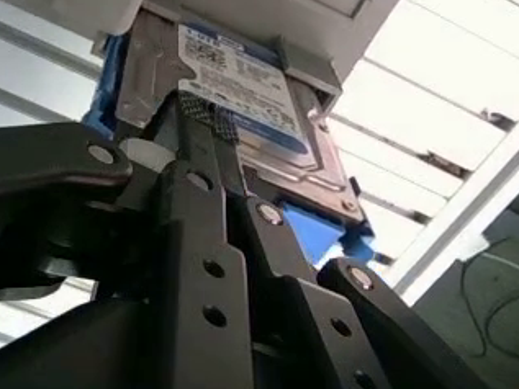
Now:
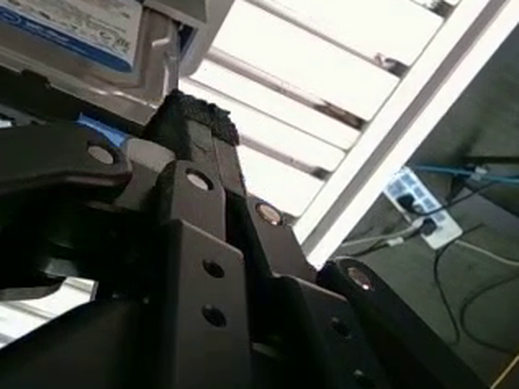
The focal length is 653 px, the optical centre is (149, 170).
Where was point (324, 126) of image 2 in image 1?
[428, 175]
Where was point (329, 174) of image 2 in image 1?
[429, 219]
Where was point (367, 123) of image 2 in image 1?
[470, 173]
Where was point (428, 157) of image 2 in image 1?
hidden
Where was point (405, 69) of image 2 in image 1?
[511, 123]
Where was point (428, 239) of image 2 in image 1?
hidden
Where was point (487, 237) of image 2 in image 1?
[513, 249]
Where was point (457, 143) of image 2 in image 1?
hidden
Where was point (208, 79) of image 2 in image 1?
hidden
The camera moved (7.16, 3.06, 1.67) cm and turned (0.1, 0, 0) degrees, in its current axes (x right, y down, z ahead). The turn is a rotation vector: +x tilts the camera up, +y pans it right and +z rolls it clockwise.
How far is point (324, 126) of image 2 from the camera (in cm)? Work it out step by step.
Match in image 1: (428, 175)
Lens distortion: small
Corrected for the turn = (428, 175) rotated by (-0.1, 0, 0) degrees = (428, 176)
Disparity in x = 428 − 324 = 104 px
Pixels from centre = 428 − 149 = 279 px
Depth = (focal length × move right − pixels from centre × move ahead) ÷ disparity = (653 × 7.16 − 279 × 1.67) ÷ 104 = (4675.48 − 465.93) ÷ 104 = 4209.55 ÷ 104 = 40.5 cm
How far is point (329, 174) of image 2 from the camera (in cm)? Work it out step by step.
Match in image 1: (429, 219)
Lens distortion: small
Corrected for the turn = (429, 219) rotated by (-0.1, 0, 0) degrees = (429, 220)
Disparity in x = 429 − 329 = 100 px
Pixels from centre = 429 − 149 = 280 px
Depth = (focal length × move right − pixels from centre × move ahead) ÷ disparity = (653 × 7.16 − 280 × 1.67) ÷ 100 = (4675.48 − 467.6) ÷ 100 = 4207.88 ÷ 100 = 42.1 cm
